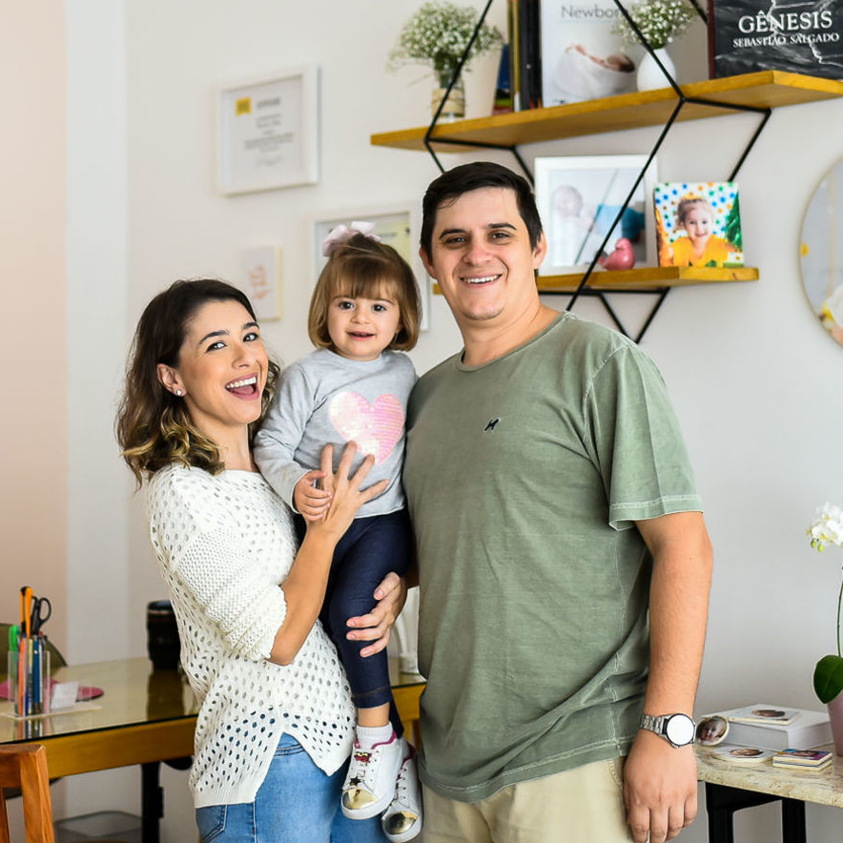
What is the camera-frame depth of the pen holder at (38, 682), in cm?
264.6
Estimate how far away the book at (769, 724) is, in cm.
235.4
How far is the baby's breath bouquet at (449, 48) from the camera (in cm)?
305.9
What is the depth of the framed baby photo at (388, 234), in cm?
337.7
